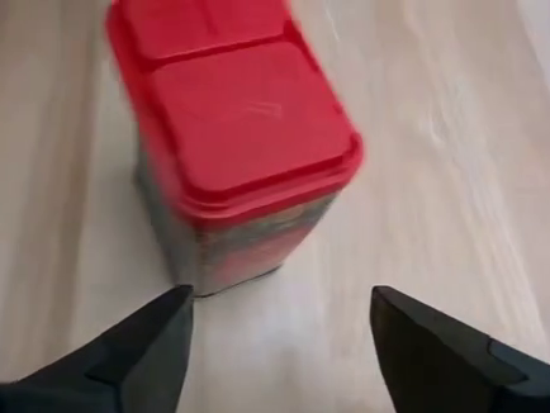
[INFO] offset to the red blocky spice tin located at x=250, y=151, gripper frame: left: 9 mm, up: 41 mm, back: 9 mm
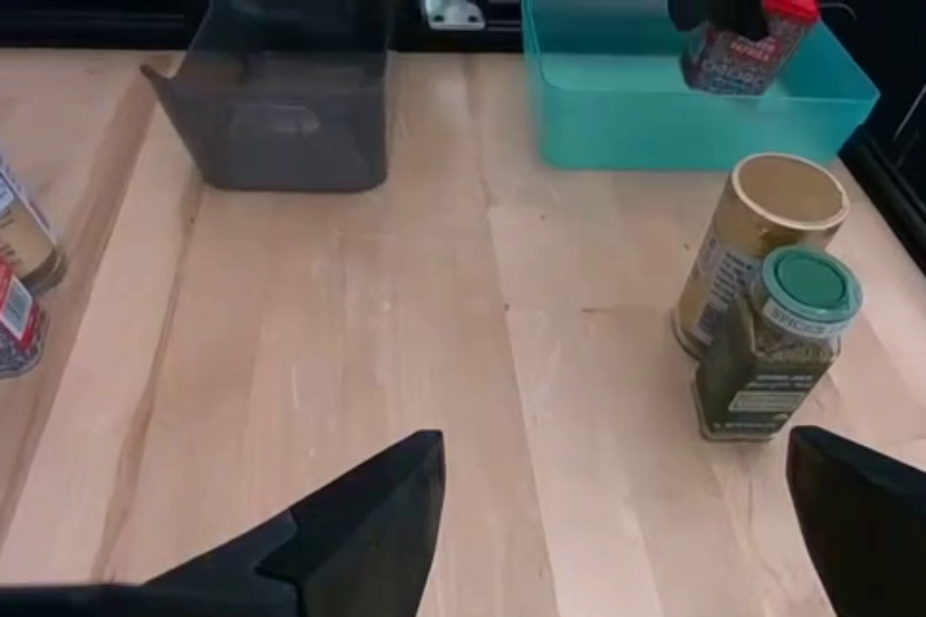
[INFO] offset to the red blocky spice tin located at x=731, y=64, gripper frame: right: 113 mm, up: 90 mm, forward: 378 mm
